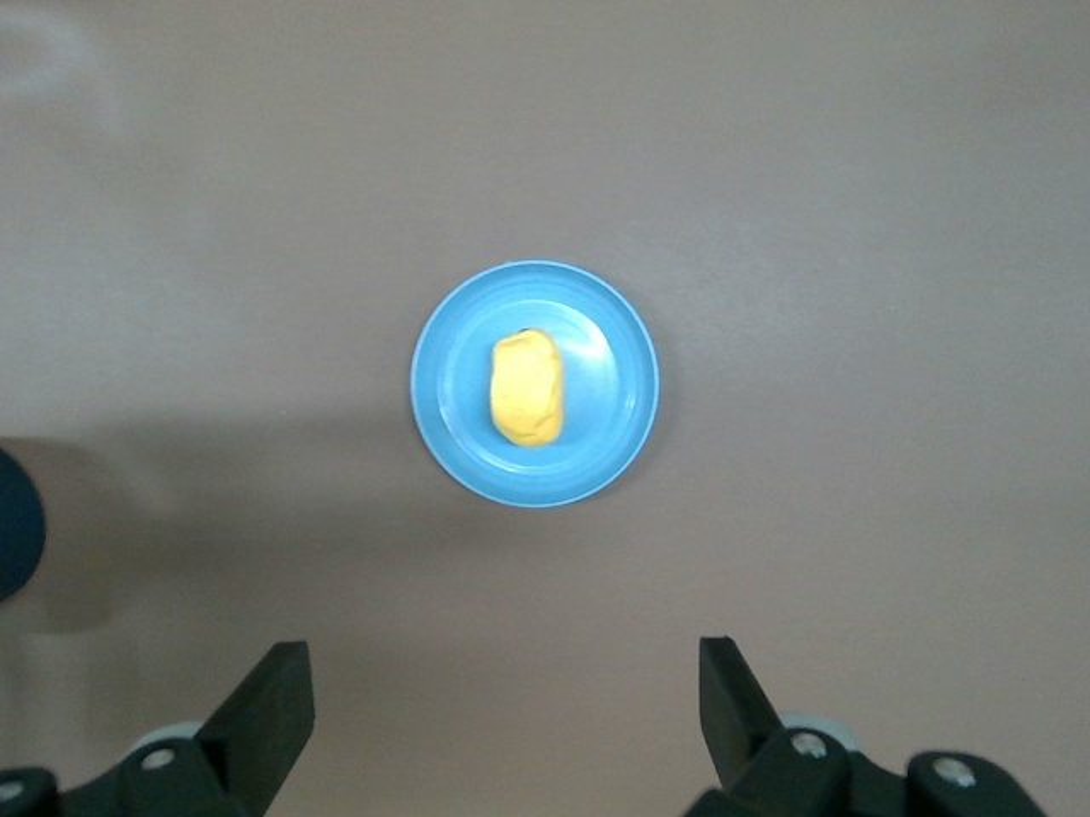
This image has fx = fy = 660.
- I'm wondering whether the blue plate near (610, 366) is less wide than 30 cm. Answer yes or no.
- yes
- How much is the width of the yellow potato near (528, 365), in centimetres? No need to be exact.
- approx. 5 cm
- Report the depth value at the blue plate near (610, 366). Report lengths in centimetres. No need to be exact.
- approx. 54 cm
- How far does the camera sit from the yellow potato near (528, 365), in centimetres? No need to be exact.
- approx. 50 cm
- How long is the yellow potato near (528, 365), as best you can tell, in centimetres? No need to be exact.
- approx. 9 cm
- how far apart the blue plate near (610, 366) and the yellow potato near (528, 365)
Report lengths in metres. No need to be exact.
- approx. 0.08 m
